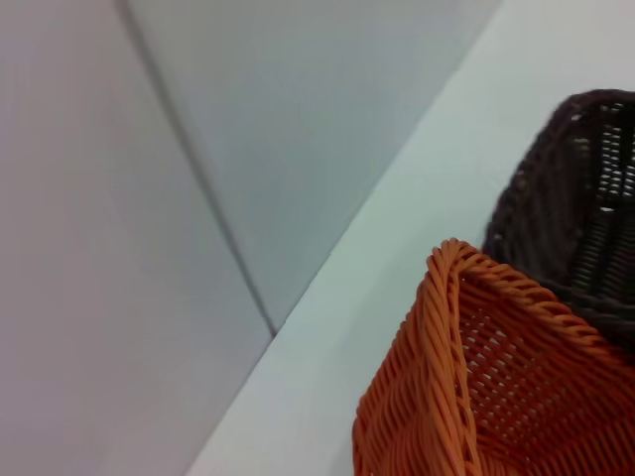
Operator: How much further away from here is the point at (515, 86) than the point at (434, 224)? Tell me briefly.
Robot: 9.5 cm behind.
Operator: Could you figure out which of the point at (438, 180) and the point at (250, 267) is farther away? Tell me briefly.
Robot: the point at (438, 180)
Operator: Find the distance between the point at (515, 86) and the point at (58, 196). Tell me briefly.
Robot: Straight line: 49.6 cm.
Operator: What is the depth value of the point at (195, 428)? Answer in a sentence.
Robot: It's 42.4 cm away.
Operator: what is distance of the point at (44, 48) to the camera
Answer in a sentence.
Robot: It's 26.2 cm away.
Operator: From where this photo was taken, how far away is the point at (58, 196)? Tell me briefly.
Robot: Approximately 28.5 cm.
Operator: How far apart are the point at (44, 48) and the point at (195, 428) in real space, point to point? Tell me briefly.
Robot: About 27.1 cm.
